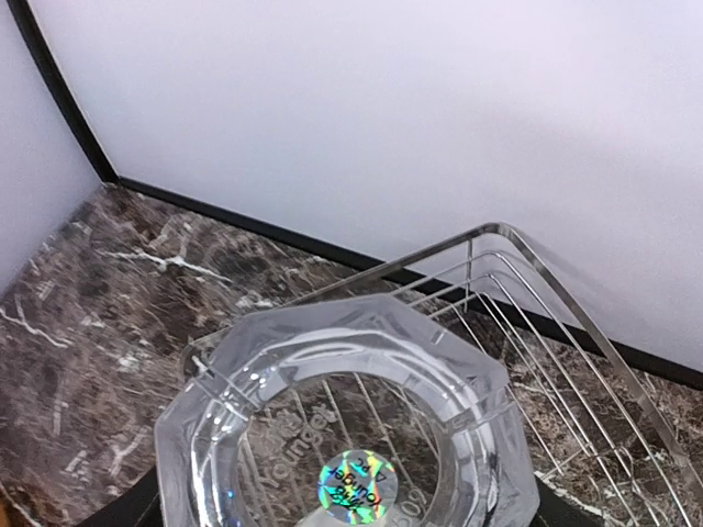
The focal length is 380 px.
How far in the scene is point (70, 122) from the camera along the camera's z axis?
23.23 inches

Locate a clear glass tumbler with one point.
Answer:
[352, 439]

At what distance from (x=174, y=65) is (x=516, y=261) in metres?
0.444

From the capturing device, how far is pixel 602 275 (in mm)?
303

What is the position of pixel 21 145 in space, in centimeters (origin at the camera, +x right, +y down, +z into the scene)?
(-61.2, -22.8, 51.5)

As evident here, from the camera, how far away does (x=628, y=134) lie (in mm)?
203

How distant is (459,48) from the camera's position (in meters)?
0.230

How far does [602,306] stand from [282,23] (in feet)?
1.360

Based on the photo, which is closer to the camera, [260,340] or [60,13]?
[260,340]

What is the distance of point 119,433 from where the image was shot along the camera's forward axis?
1.135 feet

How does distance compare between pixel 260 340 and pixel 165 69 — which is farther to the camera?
pixel 165 69

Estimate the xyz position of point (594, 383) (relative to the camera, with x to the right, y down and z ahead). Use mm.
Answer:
(264, 124, 317)

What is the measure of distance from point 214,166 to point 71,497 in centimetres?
46.8

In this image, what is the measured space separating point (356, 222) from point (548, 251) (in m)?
0.217

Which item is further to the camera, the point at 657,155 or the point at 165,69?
the point at 165,69

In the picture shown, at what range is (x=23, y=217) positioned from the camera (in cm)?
56.2

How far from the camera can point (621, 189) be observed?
23.6cm

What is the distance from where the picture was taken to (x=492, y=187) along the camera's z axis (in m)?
0.306
